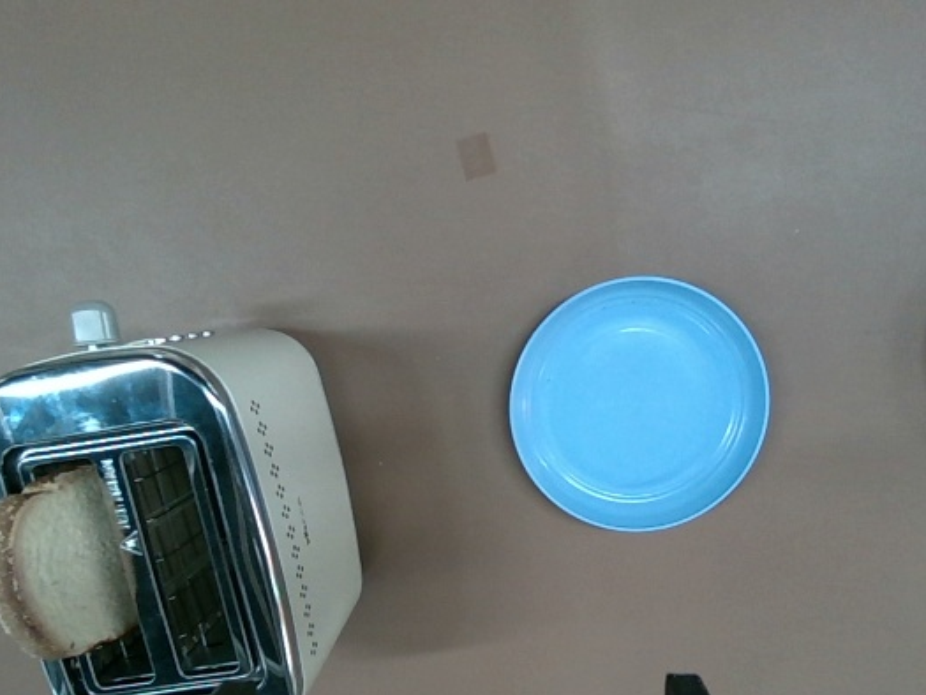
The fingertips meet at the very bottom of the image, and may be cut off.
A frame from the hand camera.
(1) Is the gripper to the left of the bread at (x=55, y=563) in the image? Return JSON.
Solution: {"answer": false}
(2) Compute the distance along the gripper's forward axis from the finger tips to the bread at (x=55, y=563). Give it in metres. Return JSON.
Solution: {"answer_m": 0.200}
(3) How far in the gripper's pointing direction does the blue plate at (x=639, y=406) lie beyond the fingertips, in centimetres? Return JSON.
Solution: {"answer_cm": 38.5}
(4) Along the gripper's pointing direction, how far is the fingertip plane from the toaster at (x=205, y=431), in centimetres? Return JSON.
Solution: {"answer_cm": 21.3}
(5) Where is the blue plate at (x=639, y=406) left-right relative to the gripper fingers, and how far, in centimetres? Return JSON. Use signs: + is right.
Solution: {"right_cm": 11.2}
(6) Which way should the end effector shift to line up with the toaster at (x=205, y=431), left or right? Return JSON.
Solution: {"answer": "left"}
